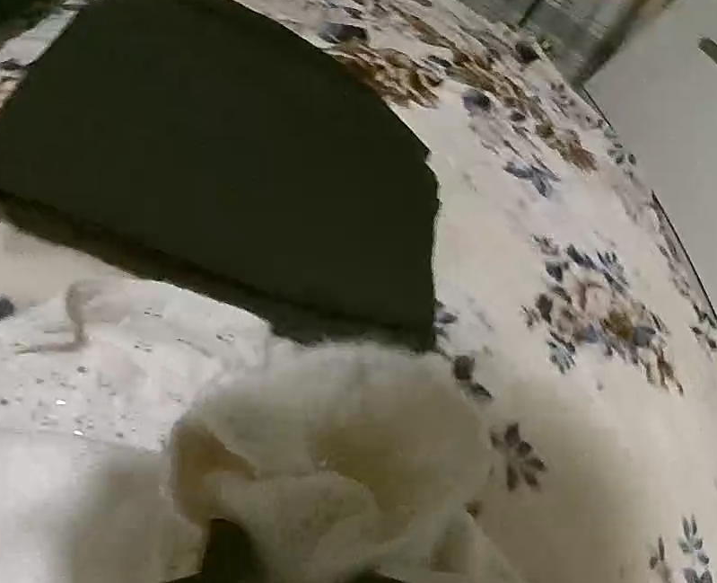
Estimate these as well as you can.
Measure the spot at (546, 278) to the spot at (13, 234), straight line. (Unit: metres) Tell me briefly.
The distance from the spot at (546, 278) to the spot at (13, 234) is 0.471 metres.
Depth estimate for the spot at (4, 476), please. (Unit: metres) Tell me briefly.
From the viewpoint of this photo, the spot at (4, 476) is 0.220 metres away.
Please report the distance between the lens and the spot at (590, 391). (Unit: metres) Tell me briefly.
The spot at (590, 391) has a depth from the camera of 0.462 metres.
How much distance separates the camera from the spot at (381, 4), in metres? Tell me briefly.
From the lens, the spot at (381, 4) is about 0.840 metres away.
